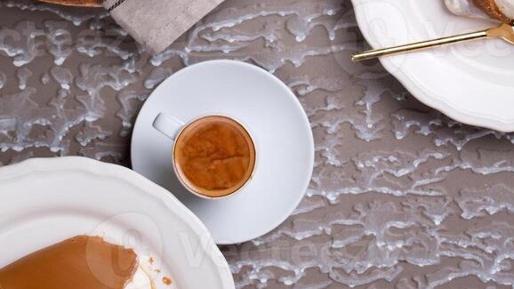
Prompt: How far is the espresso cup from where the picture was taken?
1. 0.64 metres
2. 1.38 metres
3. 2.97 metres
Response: 1.

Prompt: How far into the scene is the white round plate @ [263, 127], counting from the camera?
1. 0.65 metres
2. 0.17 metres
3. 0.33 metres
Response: 1.

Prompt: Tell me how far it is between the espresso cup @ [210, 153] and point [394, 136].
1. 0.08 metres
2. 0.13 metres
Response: 2.

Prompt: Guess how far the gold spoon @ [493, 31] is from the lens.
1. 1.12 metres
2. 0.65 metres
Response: 2.

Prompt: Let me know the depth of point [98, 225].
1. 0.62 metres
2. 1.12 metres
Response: 1.

